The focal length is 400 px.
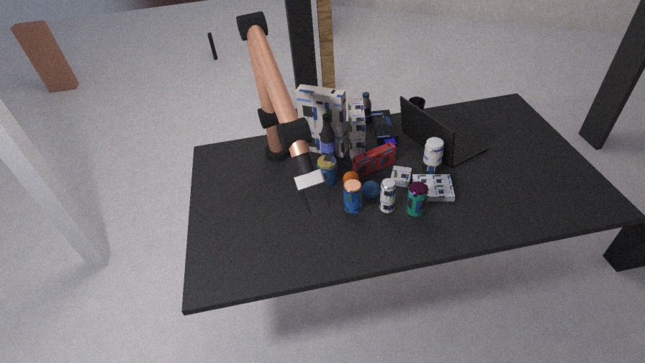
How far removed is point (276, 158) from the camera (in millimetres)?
1702

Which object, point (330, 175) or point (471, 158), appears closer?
point (330, 175)

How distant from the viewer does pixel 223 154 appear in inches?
70.11

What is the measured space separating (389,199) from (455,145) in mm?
488

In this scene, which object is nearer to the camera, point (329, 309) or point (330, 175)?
point (330, 175)

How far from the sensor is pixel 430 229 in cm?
140.3

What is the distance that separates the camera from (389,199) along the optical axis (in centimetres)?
141.5

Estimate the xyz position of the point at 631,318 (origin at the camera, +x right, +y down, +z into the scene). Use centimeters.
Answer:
(144.6, 64.1, 187.2)

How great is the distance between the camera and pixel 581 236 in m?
2.223

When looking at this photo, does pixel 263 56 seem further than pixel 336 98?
No

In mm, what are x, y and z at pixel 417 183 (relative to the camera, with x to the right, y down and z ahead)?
(331, 6, 1399)

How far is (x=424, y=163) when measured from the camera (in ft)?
5.191

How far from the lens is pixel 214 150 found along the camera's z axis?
5.918 ft

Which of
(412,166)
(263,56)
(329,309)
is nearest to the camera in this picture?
(263,56)

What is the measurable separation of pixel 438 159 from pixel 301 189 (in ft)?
1.945

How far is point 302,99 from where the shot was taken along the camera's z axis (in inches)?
62.08

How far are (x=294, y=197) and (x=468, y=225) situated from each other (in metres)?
0.644

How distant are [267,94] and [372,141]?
1.711 ft

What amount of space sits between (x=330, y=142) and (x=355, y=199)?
0.976ft

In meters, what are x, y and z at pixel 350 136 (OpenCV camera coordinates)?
(0.109, -0.178, 1.582)

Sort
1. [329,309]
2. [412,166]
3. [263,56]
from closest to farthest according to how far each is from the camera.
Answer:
[263,56] < [412,166] < [329,309]

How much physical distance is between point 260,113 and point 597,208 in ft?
4.196

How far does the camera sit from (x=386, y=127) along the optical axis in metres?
1.779
